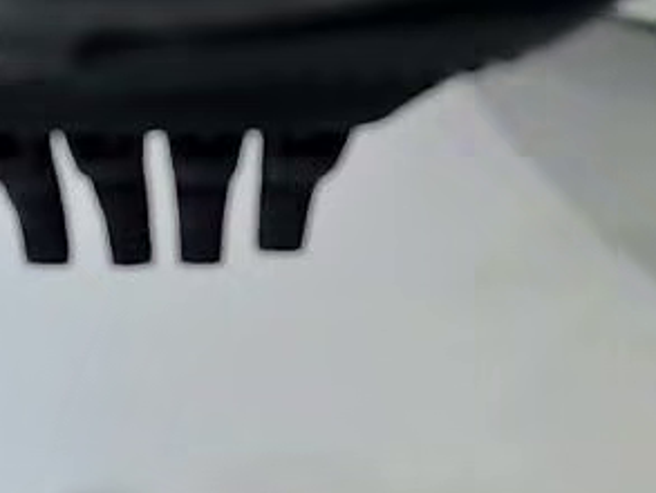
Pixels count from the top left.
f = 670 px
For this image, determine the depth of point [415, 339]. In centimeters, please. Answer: 54.5
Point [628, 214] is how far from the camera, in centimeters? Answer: 58.3
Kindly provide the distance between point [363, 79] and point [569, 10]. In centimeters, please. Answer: 1.9
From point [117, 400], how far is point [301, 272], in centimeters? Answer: 17.5
